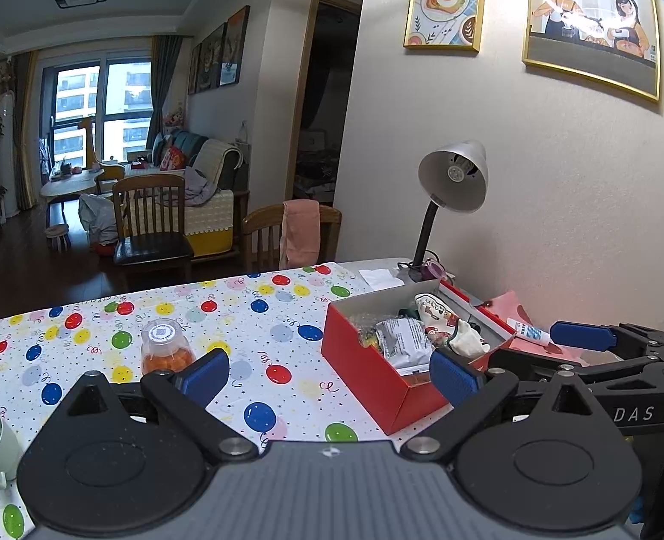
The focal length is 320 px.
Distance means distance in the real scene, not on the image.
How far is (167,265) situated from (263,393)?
1.257 metres

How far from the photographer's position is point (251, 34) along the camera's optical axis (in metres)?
1.794

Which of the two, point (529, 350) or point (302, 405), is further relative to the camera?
point (529, 350)

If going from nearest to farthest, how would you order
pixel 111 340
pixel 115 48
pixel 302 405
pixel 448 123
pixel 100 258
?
pixel 302 405 → pixel 111 340 → pixel 448 123 → pixel 100 258 → pixel 115 48

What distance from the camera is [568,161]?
1.870ft

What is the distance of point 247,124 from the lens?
2.004 metres

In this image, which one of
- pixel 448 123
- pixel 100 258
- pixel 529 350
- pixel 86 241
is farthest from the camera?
pixel 86 241

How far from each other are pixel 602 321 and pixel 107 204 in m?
2.818

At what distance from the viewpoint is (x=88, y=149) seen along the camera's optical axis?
3.191 meters

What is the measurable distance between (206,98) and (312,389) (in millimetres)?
3323

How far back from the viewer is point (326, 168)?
3.574 m

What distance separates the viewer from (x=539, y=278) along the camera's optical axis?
69.3 centimetres

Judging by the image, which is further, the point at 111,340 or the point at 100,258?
the point at 100,258

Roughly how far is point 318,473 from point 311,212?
4.020 ft

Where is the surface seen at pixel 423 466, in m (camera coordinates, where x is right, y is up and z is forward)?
(0.017, -0.037, 0.051)

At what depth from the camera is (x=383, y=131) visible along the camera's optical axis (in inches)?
41.22

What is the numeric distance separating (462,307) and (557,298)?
0.316 meters

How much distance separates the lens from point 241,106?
2.065 metres

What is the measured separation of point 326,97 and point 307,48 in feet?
7.373

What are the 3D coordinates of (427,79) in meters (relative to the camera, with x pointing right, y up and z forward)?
(0.300, 0.597, 0.842)

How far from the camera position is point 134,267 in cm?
137.5

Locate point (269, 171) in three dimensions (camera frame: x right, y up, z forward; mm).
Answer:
(-436, 688, 2143)
